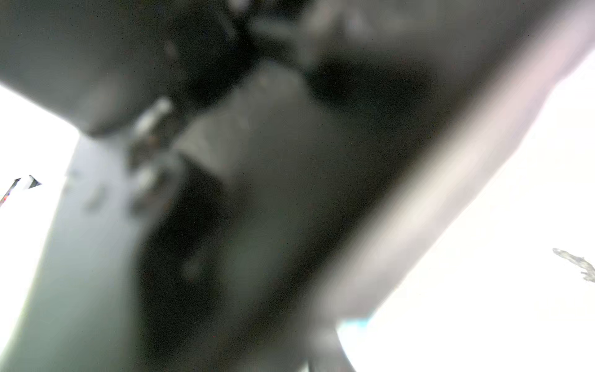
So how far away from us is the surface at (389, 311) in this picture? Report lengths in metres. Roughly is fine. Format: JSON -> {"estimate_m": 0.15}
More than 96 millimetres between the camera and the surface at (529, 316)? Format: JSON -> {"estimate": true}
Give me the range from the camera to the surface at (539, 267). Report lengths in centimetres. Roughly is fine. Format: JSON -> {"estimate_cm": 16}
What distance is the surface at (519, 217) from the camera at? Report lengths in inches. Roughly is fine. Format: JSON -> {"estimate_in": 8}
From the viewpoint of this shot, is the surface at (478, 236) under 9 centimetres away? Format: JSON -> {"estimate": false}
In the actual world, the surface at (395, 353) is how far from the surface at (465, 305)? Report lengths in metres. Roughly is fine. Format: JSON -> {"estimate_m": 0.06}
